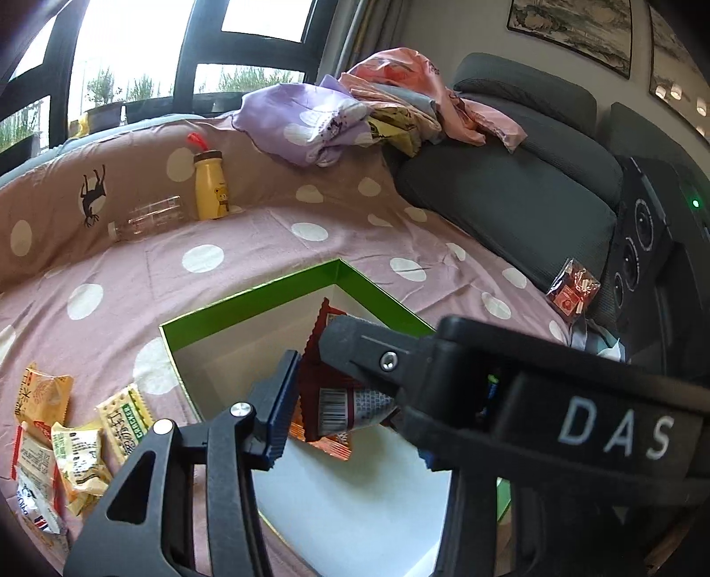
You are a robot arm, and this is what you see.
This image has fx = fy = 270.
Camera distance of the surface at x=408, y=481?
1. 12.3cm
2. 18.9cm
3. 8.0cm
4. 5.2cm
2
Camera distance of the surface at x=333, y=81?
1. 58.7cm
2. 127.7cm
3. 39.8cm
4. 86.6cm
1
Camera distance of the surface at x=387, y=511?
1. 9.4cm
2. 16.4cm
2
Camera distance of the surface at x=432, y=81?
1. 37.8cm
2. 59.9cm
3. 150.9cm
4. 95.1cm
2
